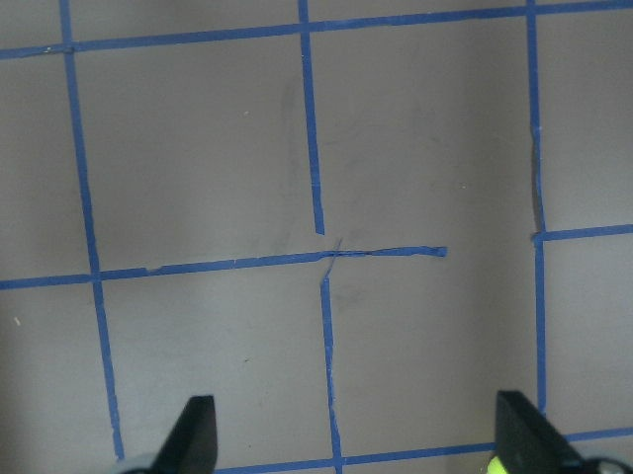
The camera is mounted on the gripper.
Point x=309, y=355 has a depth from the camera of 0.51 meters.
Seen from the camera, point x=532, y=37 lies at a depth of 0.48 meters.
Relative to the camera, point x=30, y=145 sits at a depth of 0.48 meters.
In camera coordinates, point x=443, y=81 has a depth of 0.48 meters.
